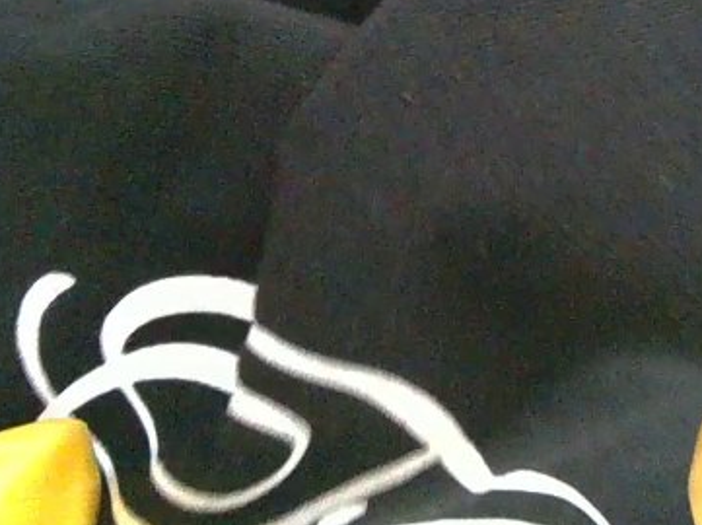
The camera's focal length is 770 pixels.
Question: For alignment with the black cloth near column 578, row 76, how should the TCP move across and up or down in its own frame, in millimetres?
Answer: 25 mm to the right / 39 mm up

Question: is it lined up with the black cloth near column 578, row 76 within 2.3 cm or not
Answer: no

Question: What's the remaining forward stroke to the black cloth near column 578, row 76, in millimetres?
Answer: about 30 mm

